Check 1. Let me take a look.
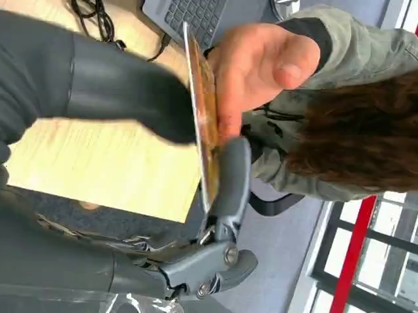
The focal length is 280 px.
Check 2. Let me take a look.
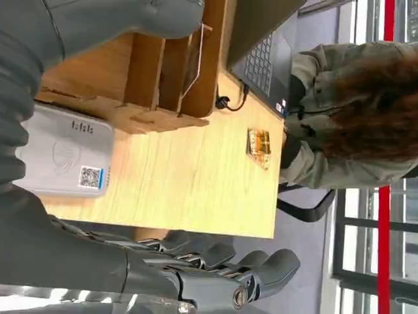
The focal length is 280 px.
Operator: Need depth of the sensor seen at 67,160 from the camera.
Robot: Roughly 0.28 metres.
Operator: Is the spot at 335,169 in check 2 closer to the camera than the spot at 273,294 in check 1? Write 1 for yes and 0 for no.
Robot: 1
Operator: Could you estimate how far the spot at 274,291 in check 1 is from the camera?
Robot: Roughly 2.61 metres.
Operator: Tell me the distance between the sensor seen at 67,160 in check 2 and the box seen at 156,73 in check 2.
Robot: Roughly 0.12 metres.
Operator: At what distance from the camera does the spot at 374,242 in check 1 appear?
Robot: Roughly 2.87 metres.
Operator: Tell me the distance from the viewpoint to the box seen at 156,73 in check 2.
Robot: Roughly 0.27 metres.
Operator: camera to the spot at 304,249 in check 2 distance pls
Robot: Roughly 2.63 metres.
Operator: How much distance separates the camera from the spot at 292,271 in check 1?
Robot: Roughly 2.80 metres.
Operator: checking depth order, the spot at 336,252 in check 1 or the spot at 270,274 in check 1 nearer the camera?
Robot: The spot at 270,274 in check 1.
